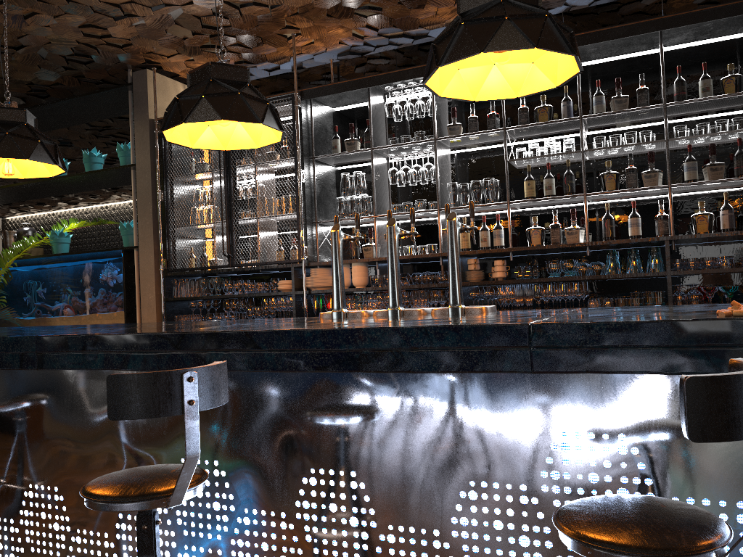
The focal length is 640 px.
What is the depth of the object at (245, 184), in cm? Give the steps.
Edges: (244, 172), (244, 198)
Actual size ~ 24.3 cm
Size in pixels = 198 - 172 = 26 px
Distance = focal length * actual size / size in pixels = 640 * 24.3 / 26 = 598.2 cm
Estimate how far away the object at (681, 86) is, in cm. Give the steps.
Edges: (680, 65), (680, 101)
Actual size ~ 25.7 cm
Size in pixels = 101 - 65 = 36 px
Distance = focal length * actual size / size in pixels = 640 * 25.7 / 36 = 456.9 cm
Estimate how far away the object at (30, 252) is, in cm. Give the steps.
Edges: (7, 249), (44, 247)
Actual size ~ 42.0 cm
Size in pixels = sqrt((44 - 7)**2 + (249 - 247)**2) = 37 px
Distance = focal length * actual size / size in pixels = 640 * 42.0 / 37 = 726.5 cm
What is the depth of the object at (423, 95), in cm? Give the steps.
Edges: (422, 82), (428, 114)
Actual size ~ 27.0 cm
Size in pixels = sqrt((428 - 422)**2 + (114 - 82)**2) = 33 px
Distance = focal length * actual size / size in pixels = 640 * 27.0 / 33 = 523.6 cm
